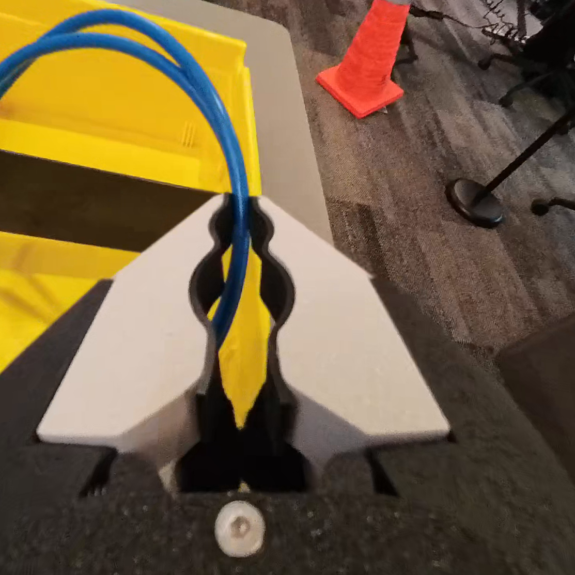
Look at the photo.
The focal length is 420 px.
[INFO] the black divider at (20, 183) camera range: 0.22 m
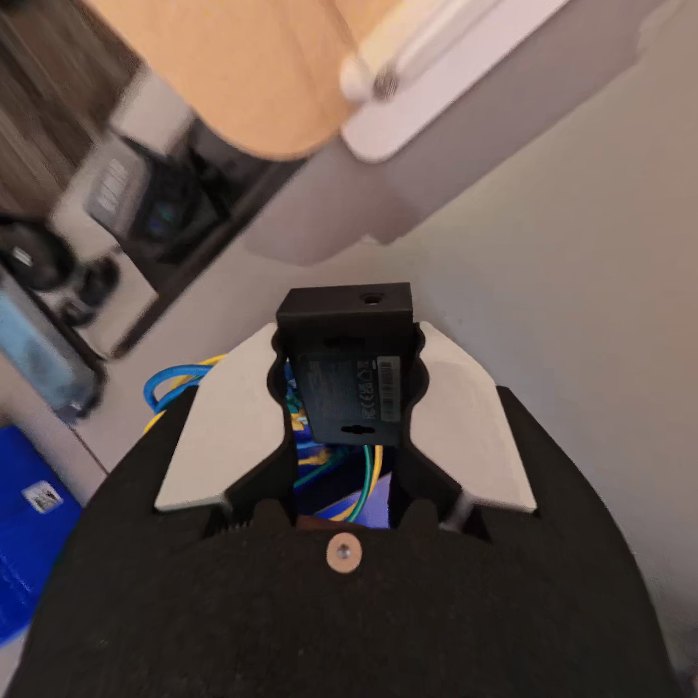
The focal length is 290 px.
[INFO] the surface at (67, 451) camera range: 0.47 m
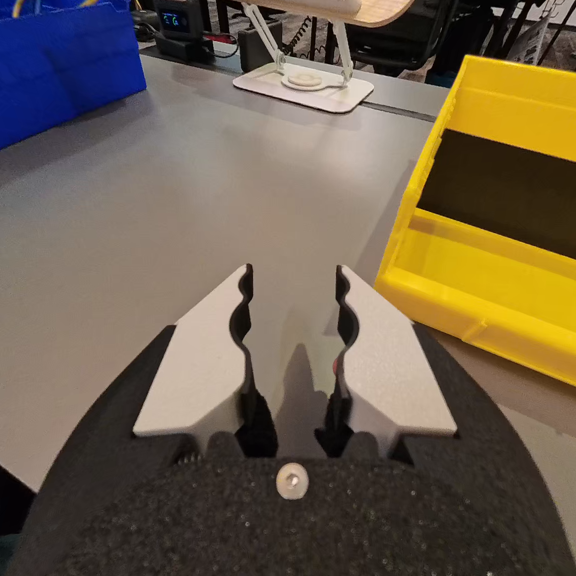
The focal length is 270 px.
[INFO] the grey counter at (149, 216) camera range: 0.27 m
